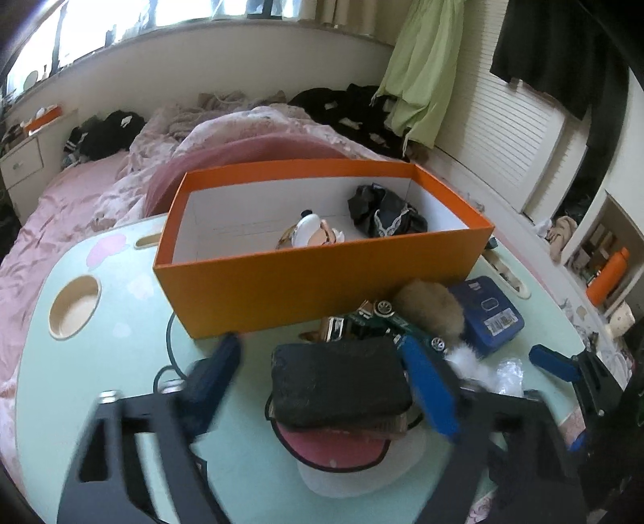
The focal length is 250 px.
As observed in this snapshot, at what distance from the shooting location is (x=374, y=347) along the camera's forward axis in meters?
0.107

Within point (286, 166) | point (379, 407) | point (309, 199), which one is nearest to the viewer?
point (379, 407)

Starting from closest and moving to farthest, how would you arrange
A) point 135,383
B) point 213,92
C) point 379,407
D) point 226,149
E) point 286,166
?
point 379,407, point 135,383, point 286,166, point 226,149, point 213,92

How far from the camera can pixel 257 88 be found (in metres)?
0.980

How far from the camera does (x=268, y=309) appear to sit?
0.487ft

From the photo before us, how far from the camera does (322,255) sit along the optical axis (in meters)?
0.128

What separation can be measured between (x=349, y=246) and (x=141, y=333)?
161mm

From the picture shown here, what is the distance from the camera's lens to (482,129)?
70.9cm

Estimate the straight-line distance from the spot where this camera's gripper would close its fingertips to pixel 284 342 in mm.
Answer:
40

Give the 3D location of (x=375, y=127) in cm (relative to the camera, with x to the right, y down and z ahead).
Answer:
(28.0, -73.2, 107.3)

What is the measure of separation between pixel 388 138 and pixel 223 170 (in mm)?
1110

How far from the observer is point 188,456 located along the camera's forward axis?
40 mm

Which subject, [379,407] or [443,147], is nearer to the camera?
[379,407]

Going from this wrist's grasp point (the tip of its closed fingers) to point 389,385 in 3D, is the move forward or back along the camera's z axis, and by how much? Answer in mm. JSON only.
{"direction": "back", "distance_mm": 38}

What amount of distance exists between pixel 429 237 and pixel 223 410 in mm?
165

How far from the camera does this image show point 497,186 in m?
0.733

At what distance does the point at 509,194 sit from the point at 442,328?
89.3 centimetres

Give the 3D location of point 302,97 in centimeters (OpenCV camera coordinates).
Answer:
(-9.2, -89.2, 103.5)

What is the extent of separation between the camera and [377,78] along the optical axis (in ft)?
3.593

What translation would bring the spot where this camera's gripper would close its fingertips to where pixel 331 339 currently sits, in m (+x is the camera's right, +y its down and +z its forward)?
(0.007, 0.005, 0.012)

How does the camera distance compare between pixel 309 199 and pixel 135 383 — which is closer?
pixel 135 383

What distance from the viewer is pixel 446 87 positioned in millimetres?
711

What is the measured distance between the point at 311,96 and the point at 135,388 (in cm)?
135.6

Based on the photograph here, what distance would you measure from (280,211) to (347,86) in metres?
1.333

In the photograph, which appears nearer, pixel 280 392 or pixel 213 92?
pixel 280 392

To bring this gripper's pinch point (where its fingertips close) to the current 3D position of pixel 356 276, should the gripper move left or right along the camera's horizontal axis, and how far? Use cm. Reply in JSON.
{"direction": "right", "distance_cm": 2.2}

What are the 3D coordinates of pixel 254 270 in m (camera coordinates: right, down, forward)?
(-0.033, -0.001, 0.122)
